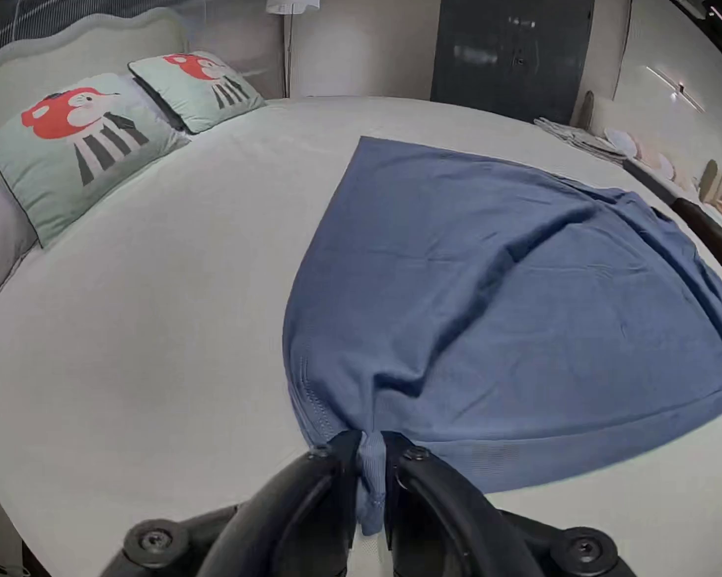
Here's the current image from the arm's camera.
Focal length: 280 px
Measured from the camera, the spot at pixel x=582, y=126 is 75 inches away.
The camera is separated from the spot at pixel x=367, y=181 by 12 inches.
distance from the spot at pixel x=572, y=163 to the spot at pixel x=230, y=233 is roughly 29 inches
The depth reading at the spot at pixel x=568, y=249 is 9 inches.
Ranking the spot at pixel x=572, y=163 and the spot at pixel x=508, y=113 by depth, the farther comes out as the spot at pixel x=508, y=113.
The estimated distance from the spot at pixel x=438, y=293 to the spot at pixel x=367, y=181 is 7 inches.
